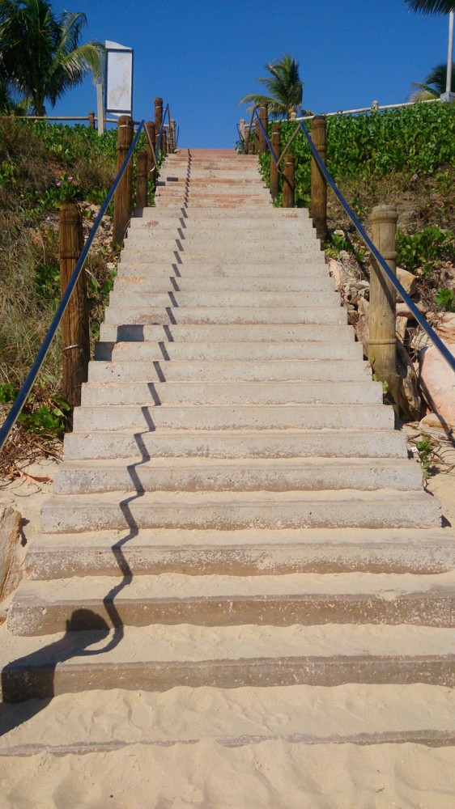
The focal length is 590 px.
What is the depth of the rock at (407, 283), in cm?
559.8
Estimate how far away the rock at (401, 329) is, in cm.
511.7
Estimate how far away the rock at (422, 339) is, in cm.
518.8
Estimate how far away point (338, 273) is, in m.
5.531
